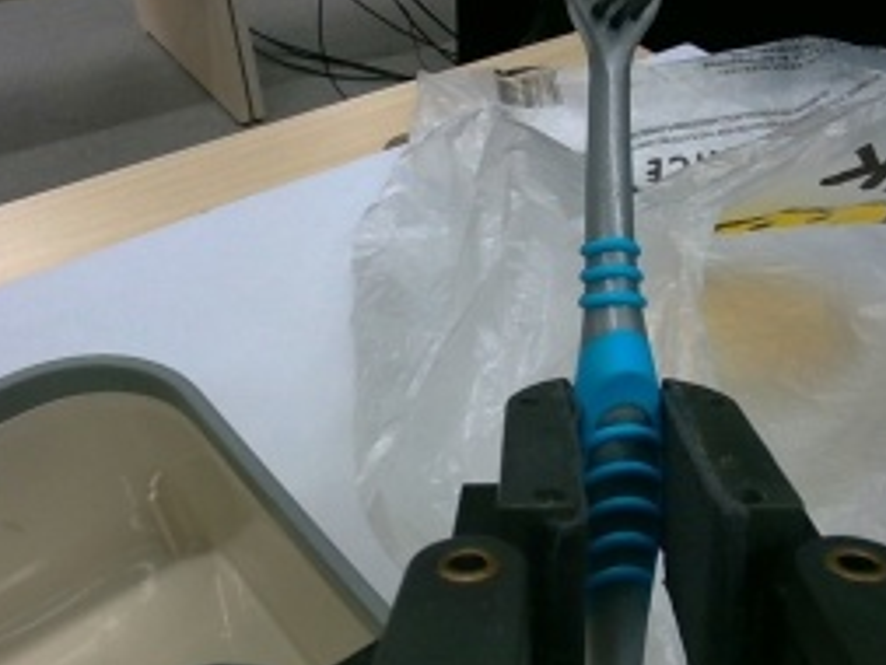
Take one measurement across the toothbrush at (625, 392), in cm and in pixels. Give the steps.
Physical size ≈ 1.2 cm
Edges: (576, 392), (660, 392)
Apparent size = 660 − 576 = 84 px
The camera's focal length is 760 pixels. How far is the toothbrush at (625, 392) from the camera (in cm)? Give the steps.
Distance = focal length × physical size / apparent size = 760 × 1.2 / 84 = 10.9 cm
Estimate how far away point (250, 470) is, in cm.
19.5
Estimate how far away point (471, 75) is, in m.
0.424
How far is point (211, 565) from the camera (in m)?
0.266
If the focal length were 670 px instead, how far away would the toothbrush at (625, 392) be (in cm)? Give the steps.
Distance = focal length × physical size / apparent size = 670 × 1.2 / 84 = 9.6 cm
